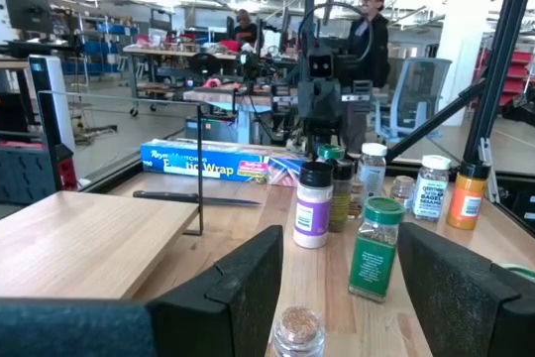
Query: Should a planner that only sees the left half of the picture be able to grasp the spice jar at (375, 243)?
Result: no
Query: To centre the spice jar, which direction would be productive to pan, left or right?
Result: right
